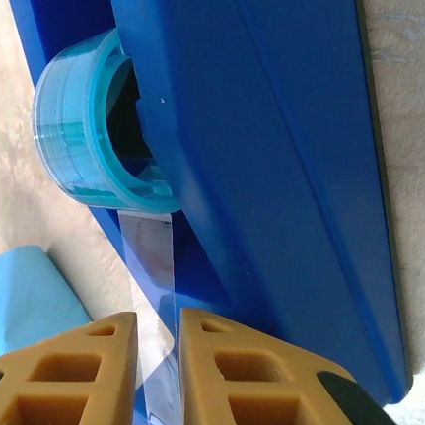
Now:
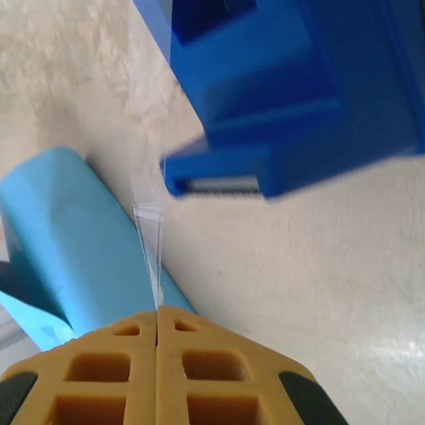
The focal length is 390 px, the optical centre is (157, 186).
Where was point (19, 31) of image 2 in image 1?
out of view
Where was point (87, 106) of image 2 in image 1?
[51, 203]
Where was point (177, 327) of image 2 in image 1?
on the gripper
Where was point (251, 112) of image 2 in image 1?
hidden
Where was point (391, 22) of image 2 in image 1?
[366, 308]
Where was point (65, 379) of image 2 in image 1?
on the gripper
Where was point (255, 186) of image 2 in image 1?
moved
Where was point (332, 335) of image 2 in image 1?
out of view
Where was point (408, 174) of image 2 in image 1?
hidden
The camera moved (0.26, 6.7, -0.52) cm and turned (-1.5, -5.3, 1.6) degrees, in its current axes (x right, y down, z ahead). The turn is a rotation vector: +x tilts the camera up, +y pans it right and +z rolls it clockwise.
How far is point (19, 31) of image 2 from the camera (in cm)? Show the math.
In image 1: out of view, so can't triangulate
Depth ≈ 35.9 cm
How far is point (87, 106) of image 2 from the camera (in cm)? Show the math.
In image 1: (51, 203)
Lens distortion: small
Without the rotation = (51, 203) rotated by (1.5, 5.3, -1.6) degrees = (89, 195)
Parallax in y = 195 − 106 = 89 px
Pixels from centre = 195 − 186 = 9 px
Depth = (focal length × move down − pixels from centre × move ahead) ÷ parallax = (390 × 6.7 − 9 × (-0.52)) ÷ 89 = (2613 − (-4.68)) ÷ 89 = 2617.68 ÷ 89 = 29.4 cm
